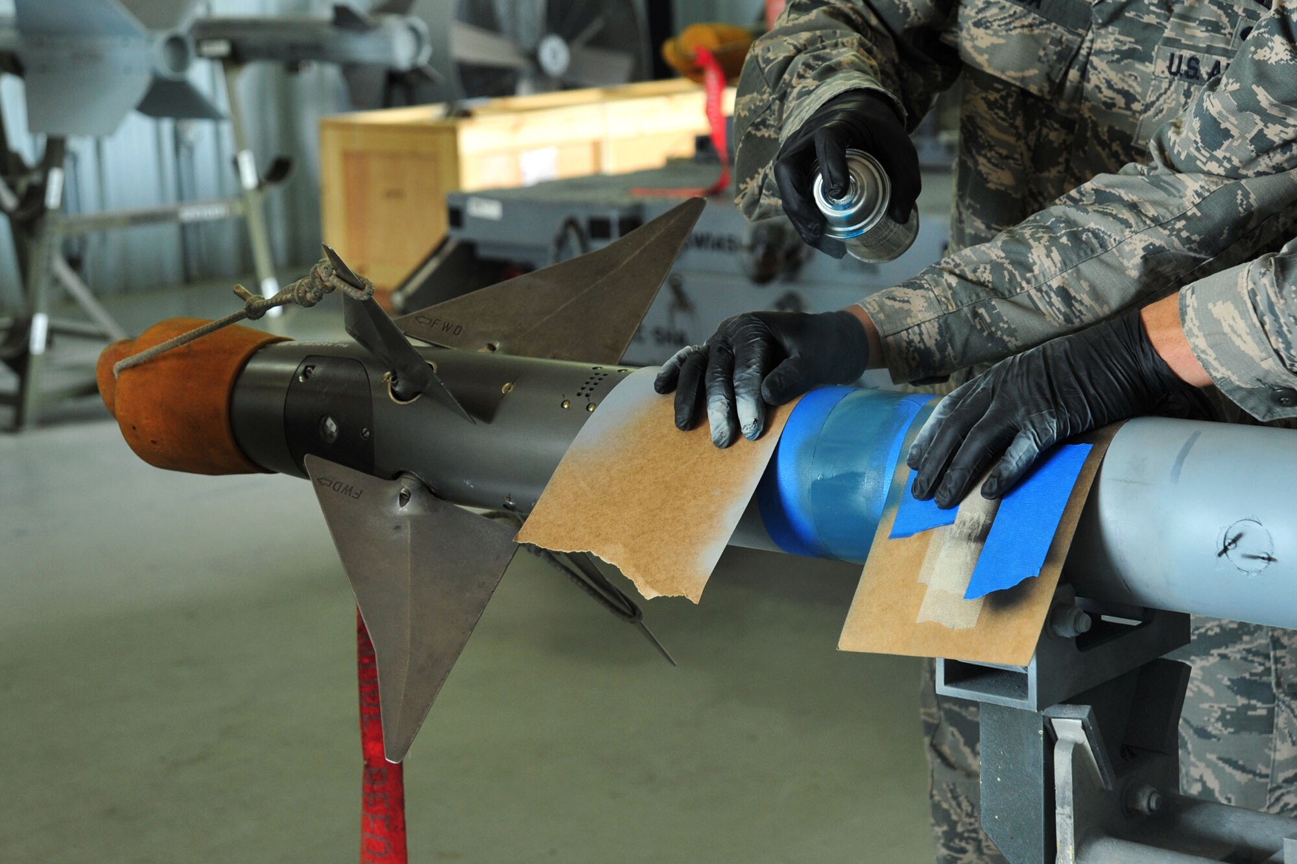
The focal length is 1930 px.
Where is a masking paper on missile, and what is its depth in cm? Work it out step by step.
Pixel: (941, 581)
Edges: (838, 646), (1118, 425)
Size in pixels = sqrt((1118 - 838)^2 + (646 - 425)^2) = 357 px
Real size: about 25.0 cm
Depth = focal length * real size / size in pixels = 1930 * 25.0 / 357 = 135.2 cm
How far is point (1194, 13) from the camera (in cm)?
179.1
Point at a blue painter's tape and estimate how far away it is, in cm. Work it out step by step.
Pixel: (788, 477)
Edges: (782, 549), (814, 389)
Size in pixels = sqrt((814 - 782)^2 + (549 - 389)^2) = 163 px
Real size: about 12.5 cm
Depth = focal length * real size / size in pixels = 1930 * 12.5 / 163 = 148.0 cm
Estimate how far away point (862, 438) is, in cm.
146.1
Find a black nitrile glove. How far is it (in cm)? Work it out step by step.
Pixel: (1039, 406)
Edges: (914, 468), (1150, 349)
Size in pixels = sqrt((1150 - 914)^2 + (468 - 349)^2) = 264 px
Real size: about 19.5 cm
Depth = focal length * real size / size in pixels = 1930 * 19.5 / 264 = 142.6 cm
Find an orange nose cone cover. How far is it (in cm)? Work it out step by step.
Pixel: (181, 396)
Edges: (175, 469), (188, 318)
Size in pixels = sqrt((188 - 175)^2 + (469 - 318)^2) = 152 px
Real size: about 13.8 cm
Depth = focal length * real size / size in pixels = 1930 * 13.8 / 152 = 175.2 cm
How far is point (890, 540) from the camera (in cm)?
141.3
